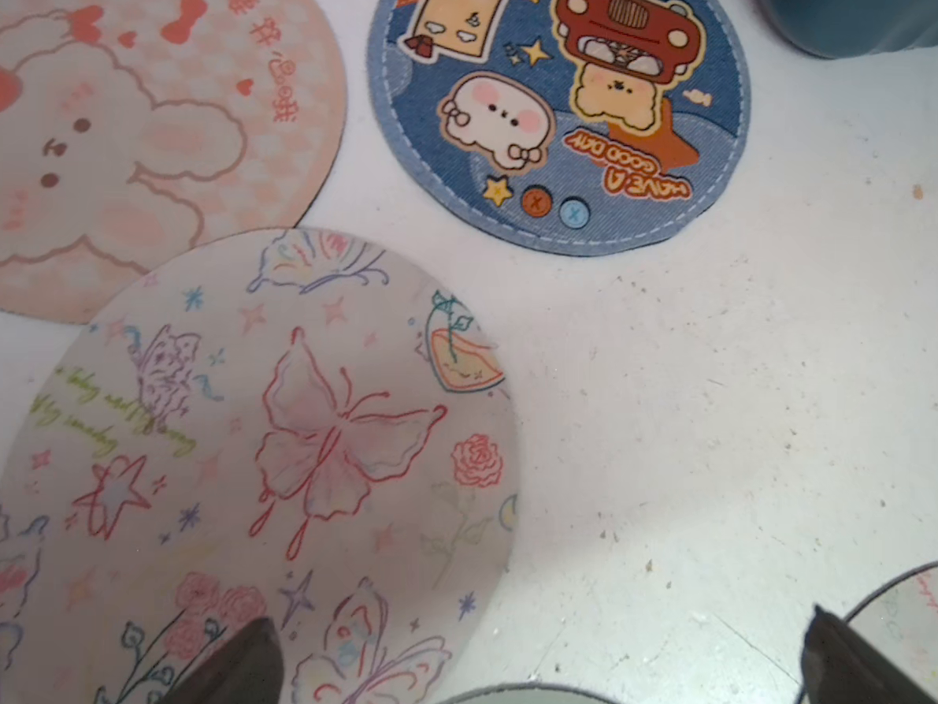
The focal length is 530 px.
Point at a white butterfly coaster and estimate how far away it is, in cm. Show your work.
Position in the image: (267, 443)
Opposite edges: (10, 459), (509, 553)
Span in pixels = sqrt((509 - 10)**2 + (553 - 459)**2) = 508 px
True span ~ 17.4 cm
Depth = focal length * true span / span in pixels = 530 * 17.4 / 508 = 18.2 cm
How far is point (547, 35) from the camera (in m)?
0.254
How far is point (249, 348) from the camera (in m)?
0.200
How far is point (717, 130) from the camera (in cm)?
25.3
